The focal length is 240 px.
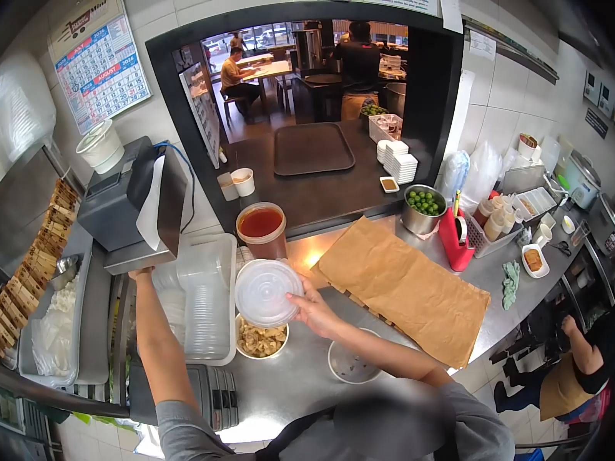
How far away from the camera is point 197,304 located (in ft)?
1.800

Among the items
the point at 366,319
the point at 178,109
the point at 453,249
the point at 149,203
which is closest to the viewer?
the point at 149,203

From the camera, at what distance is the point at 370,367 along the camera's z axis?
1.520 feet

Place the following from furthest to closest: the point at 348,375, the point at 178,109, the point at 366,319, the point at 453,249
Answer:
the point at 453,249 → the point at 366,319 → the point at 348,375 → the point at 178,109

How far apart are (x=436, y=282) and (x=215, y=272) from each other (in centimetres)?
65.7

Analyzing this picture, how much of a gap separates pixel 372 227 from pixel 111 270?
775 millimetres

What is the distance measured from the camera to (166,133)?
43.9 centimetres

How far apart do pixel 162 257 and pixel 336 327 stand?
34.8 cm

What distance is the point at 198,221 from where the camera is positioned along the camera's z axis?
2.094ft

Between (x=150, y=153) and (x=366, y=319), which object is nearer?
(x=150, y=153)

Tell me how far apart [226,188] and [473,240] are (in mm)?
928

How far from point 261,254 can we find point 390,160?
61.9cm

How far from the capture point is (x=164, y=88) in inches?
14.00

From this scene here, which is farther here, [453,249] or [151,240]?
[453,249]

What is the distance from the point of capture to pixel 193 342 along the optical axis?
0.483 meters

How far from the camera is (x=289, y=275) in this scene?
47.8 cm

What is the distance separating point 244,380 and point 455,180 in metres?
0.922

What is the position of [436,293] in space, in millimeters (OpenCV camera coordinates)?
(396, 190, 629)

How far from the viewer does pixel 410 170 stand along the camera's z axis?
83.0 cm

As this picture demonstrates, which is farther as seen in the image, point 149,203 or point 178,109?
point 178,109

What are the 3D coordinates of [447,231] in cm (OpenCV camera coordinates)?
(48.9, 0.2, 72.0)

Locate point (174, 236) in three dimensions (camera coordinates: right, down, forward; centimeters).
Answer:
(-25.6, 1.1, 40.6)

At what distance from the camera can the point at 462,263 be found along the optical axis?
65.1 centimetres
